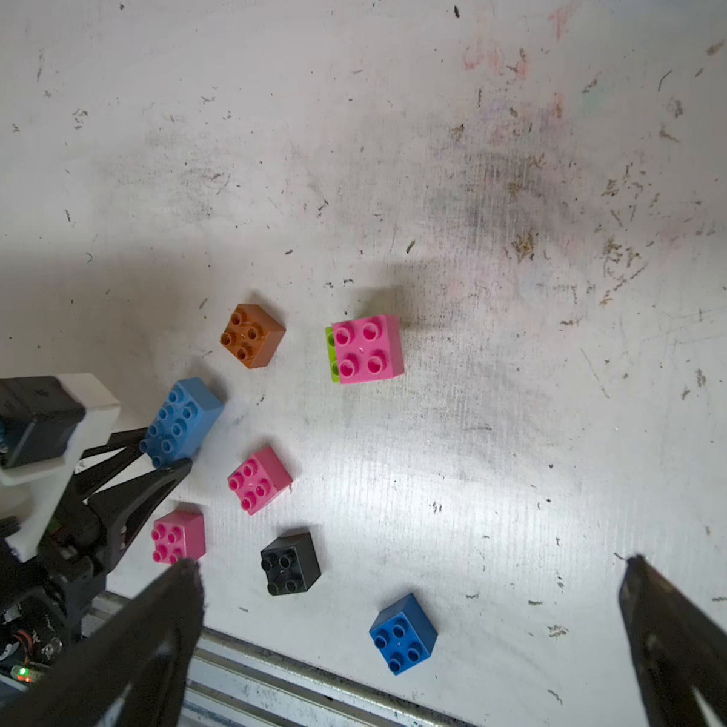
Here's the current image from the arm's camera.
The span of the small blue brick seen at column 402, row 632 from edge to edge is 36 millimeters.
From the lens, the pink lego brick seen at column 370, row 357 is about 214 millimeters away.
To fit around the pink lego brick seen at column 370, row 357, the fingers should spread 35 millimeters.
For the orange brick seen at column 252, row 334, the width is 38 millimeters.
